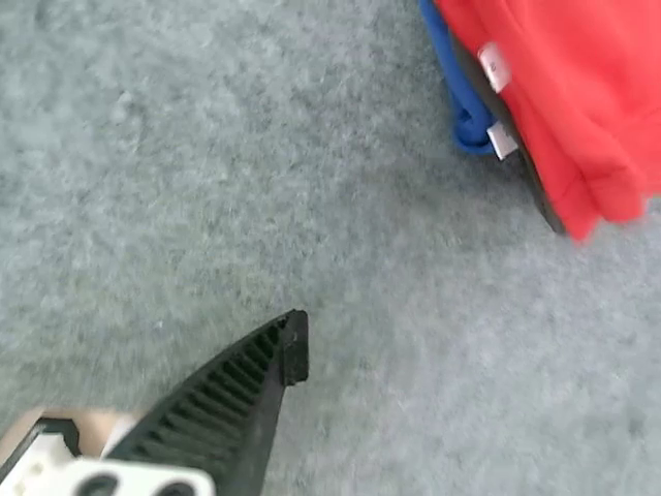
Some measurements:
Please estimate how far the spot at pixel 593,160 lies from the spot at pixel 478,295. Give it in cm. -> 9.8 centimeters.
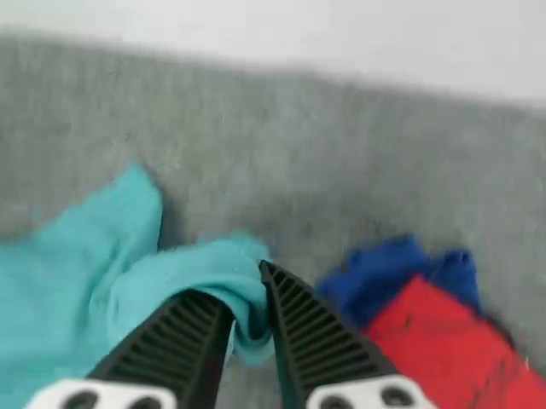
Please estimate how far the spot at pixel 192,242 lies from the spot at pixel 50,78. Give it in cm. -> 17.7 centimeters.
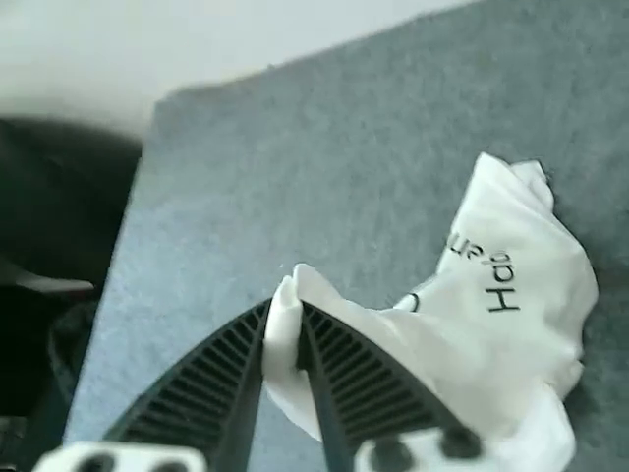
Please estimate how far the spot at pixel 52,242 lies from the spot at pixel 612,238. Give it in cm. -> 79.1 centimeters.
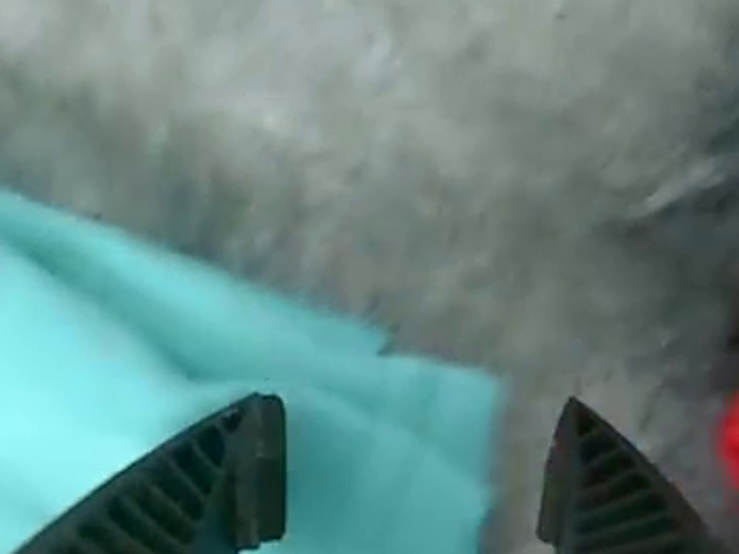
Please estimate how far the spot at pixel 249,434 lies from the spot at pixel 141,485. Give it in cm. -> 1.7 centimeters.
